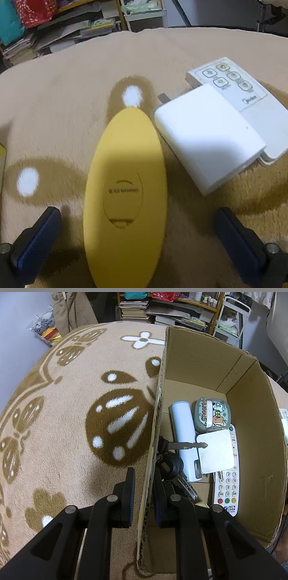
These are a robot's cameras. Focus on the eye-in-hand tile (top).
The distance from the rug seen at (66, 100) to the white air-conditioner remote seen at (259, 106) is 184 mm.
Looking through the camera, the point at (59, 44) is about 804 mm away.
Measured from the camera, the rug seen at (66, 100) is 184 mm away.
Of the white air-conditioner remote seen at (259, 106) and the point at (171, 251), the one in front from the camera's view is the point at (171, 251).
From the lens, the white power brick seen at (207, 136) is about 108 mm away.
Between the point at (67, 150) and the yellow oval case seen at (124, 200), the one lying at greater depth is the point at (67, 150).
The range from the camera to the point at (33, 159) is 145 mm.
